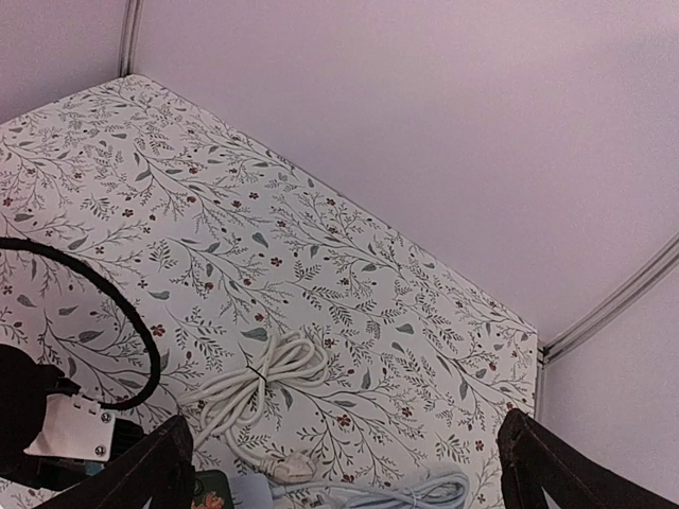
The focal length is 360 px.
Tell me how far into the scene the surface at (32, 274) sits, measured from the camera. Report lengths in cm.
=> About 34.0 cm.
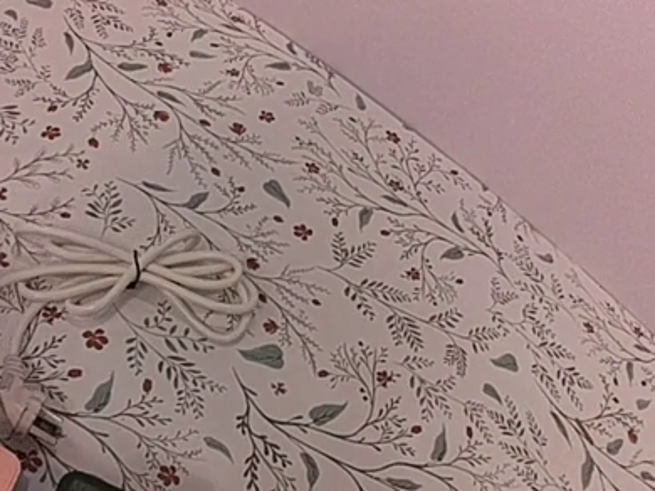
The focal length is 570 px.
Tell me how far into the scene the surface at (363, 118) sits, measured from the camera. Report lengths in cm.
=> About 62.0 cm.
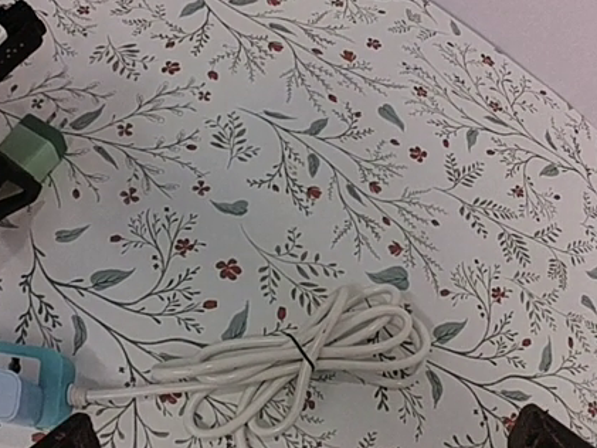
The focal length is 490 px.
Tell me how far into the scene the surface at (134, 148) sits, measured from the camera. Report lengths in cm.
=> About 36.4 cm.
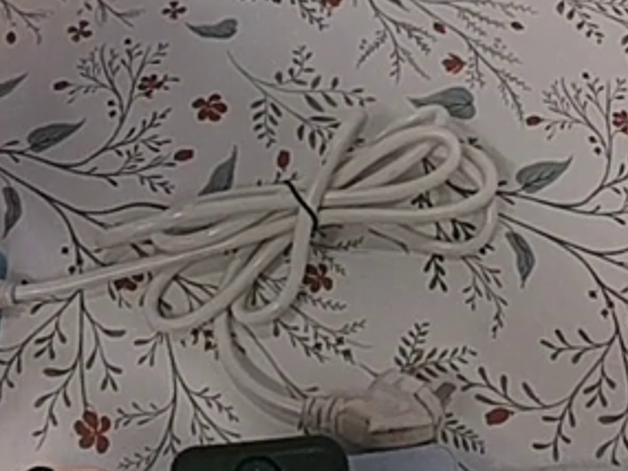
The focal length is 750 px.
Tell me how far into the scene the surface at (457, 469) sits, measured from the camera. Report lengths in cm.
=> About 28.4 cm.
